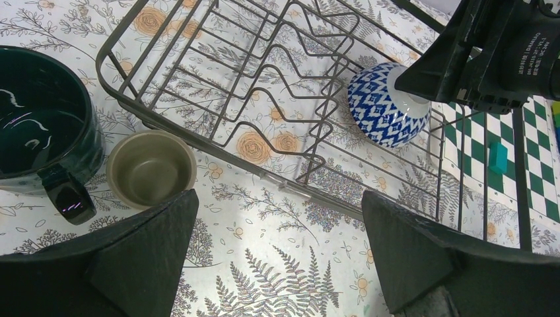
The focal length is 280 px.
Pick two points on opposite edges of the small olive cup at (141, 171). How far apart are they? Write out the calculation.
True size ≈ 6.6 cm
Opposite edges: (110, 187), (189, 147)
Size in pixels = √((189 - 110)² + (187 - 147)²) = 89 px
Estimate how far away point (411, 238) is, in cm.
9.2
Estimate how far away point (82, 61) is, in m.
0.278
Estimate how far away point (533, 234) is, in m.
0.469
